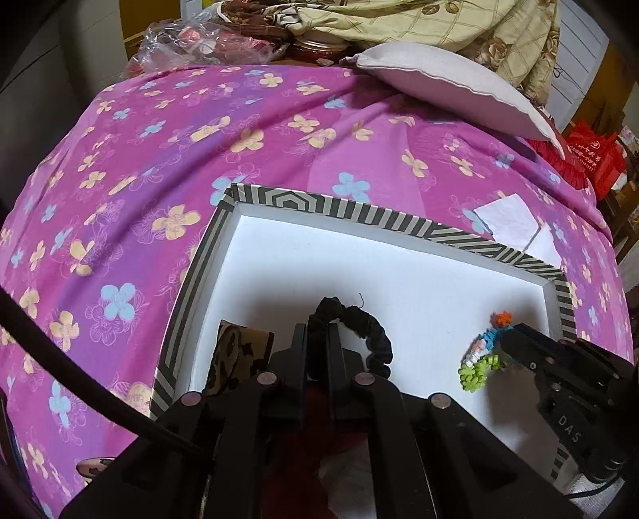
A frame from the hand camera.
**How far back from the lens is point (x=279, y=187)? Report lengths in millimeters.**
204 mm

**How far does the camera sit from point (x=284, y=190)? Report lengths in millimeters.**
157 mm

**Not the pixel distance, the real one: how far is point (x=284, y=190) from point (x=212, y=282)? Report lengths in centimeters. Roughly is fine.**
8 cm

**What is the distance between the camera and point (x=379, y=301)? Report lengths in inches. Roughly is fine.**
7 in

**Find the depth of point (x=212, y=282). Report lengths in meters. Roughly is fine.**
0.16 m

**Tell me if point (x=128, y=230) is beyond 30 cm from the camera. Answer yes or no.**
No

